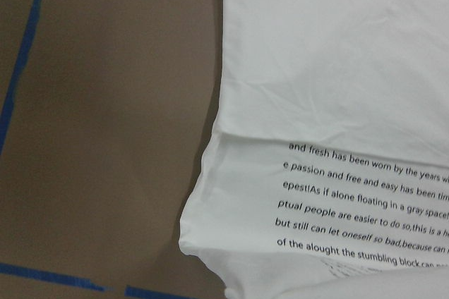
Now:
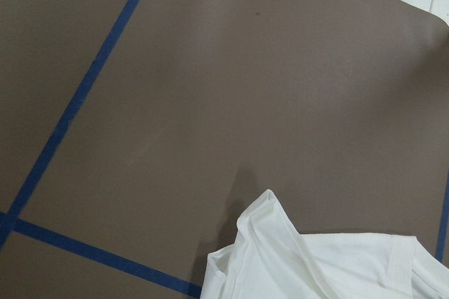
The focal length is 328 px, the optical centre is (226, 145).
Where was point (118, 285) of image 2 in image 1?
out of view
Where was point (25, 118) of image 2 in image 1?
out of view
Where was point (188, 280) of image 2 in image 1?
out of view
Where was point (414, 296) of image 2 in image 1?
out of view
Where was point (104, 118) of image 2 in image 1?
out of view
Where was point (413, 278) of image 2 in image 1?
out of view
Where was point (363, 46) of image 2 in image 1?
out of view
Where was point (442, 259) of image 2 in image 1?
out of view
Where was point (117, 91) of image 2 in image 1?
out of view
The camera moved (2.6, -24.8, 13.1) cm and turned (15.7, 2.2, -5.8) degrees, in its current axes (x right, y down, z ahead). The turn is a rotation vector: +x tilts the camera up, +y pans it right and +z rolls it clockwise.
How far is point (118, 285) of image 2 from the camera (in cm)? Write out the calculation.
In image 1: out of view, so can't triangulate
Depth: about 26.7 cm
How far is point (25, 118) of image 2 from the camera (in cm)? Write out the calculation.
In image 1: out of view, so can't triangulate
Depth: about 27.9 cm
